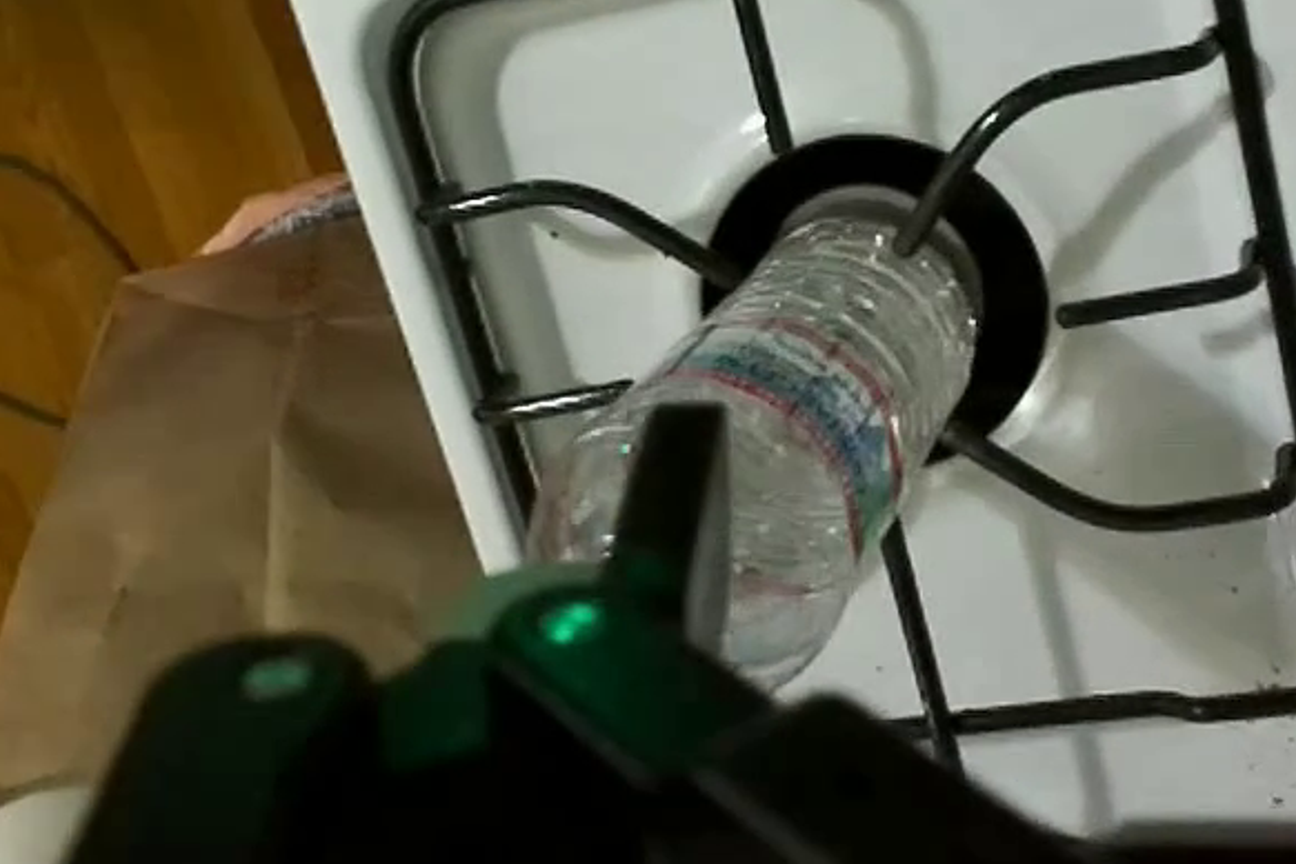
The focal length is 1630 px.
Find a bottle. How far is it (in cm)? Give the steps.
Position in the image: (825, 356)
Opposite edges: (671, 353), (906, 484)
Size in pixels = √((906 − 671)² + (484 − 353)²) = 269 px
True size ≈ 5.7 cm
Distance = focal length × true size / size in pixels = 1630 × 5.7 / 269 = 34.5 cm
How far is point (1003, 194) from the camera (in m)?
0.447
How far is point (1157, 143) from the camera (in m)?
0.429
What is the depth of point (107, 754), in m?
0.595
